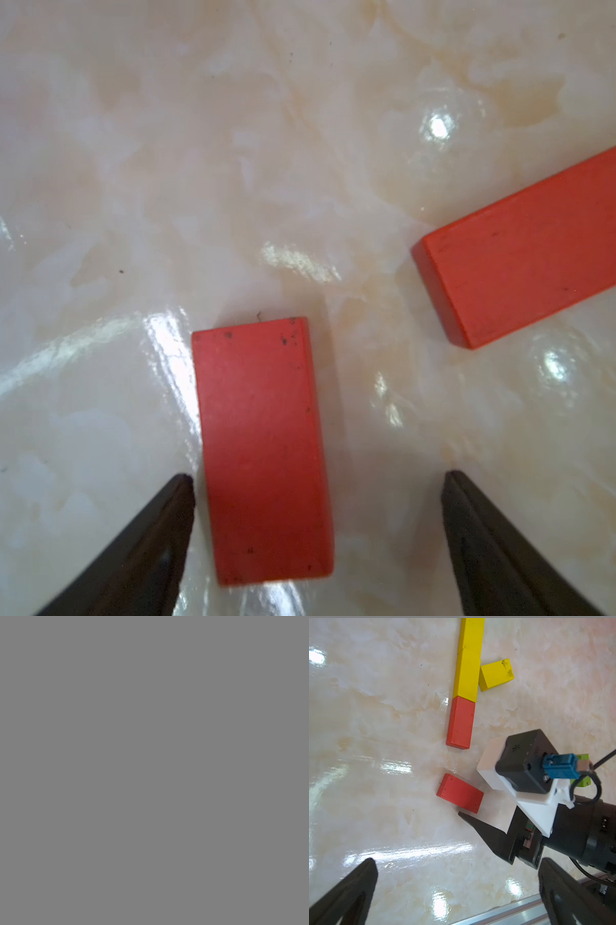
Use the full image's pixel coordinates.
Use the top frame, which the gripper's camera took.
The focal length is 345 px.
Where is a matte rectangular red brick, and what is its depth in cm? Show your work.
Position in the image: (261, 448)
Edge pixels: (202, 460), (323, 445)
Size in pixels = √((323 − 202)² + (460 − 445)²) = 122 px
True size ≈ 3.1 cm
Distance = focal length × true size ÷ size in pixels = 345 × 3.1 ÷ 122 = 8.8 cm
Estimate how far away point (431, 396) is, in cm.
10.2
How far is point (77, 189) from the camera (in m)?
0.109
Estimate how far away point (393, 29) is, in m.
0.105
